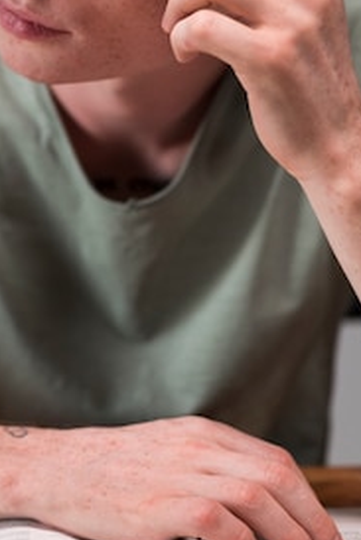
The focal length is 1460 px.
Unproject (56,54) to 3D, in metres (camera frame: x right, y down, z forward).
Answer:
(-0.12, -0.20, 1.36)

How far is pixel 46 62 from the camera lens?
53.7 inches

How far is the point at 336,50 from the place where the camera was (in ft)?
4.12

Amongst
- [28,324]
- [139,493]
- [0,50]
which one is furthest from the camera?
[28,324]

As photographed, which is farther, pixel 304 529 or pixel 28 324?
pixel 28 324

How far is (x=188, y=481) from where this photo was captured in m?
1.13

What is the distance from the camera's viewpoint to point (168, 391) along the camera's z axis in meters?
1.64

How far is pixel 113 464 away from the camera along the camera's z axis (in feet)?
3.81

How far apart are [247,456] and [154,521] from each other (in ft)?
0.31

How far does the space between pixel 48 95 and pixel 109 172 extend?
114 millimetres

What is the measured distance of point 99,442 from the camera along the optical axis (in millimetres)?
1196

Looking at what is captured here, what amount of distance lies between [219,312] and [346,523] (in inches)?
16.4

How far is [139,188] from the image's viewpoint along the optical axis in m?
1.61

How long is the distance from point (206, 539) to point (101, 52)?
19.7 inches

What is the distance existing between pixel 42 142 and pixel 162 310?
0.23m

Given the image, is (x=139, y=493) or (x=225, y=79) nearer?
(x=139, y=493)

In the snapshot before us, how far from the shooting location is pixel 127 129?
160 centimetres

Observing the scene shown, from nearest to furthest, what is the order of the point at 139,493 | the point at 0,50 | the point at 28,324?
the point at 139,493, the point at 0,50, the point at 28,324

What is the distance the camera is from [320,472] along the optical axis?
1.38 m

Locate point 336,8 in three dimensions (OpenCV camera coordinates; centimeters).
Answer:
(13, -22, 125)

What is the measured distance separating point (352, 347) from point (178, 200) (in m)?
1.42

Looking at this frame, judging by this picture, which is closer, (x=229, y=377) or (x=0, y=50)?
(x=0, y=50)

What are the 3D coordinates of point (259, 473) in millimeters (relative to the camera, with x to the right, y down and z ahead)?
(61, 157, 1138)
